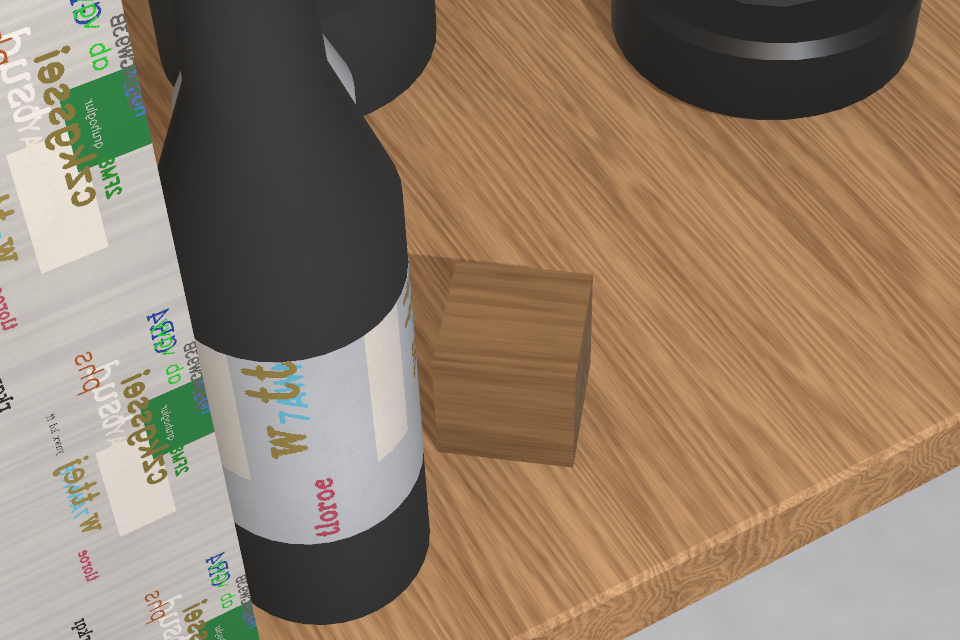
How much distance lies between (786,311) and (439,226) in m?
0.12

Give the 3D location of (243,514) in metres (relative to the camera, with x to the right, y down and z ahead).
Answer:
(-0.062, 0.051, 0.495)

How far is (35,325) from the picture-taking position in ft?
1.16

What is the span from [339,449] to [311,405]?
20 mm

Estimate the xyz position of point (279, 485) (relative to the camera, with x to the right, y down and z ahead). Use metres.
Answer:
(-0.051, 0.042, 0.478)

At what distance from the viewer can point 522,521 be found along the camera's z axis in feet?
1.80

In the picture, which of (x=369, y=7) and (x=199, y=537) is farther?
(x=369, y=7)

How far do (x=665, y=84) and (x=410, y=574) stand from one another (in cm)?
21.6

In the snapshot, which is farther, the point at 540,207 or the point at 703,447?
the point at 540,207

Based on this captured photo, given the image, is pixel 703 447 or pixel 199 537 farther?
pixel 703 447

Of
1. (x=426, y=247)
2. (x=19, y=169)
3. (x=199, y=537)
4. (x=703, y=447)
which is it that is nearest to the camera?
(x=19, y=169)

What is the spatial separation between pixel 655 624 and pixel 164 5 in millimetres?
725

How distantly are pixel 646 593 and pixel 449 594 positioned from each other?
0.187 ft

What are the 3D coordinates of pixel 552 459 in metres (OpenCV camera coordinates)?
(0.021, 0.041, 0.559)

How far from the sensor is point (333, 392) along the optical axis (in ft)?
1.49

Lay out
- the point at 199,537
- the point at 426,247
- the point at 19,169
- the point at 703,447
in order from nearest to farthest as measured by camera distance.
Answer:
the point at 19,169, the point at 199,537, the point at 703,447, the point at 426,247

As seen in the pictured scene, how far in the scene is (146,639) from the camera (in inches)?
17.30

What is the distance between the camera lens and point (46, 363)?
1.184 ft

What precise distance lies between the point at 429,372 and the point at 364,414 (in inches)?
4.79

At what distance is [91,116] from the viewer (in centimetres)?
32.6

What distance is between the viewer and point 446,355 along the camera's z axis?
0.54 m

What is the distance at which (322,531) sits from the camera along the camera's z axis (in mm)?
493

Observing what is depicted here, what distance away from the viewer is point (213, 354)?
1.459ft
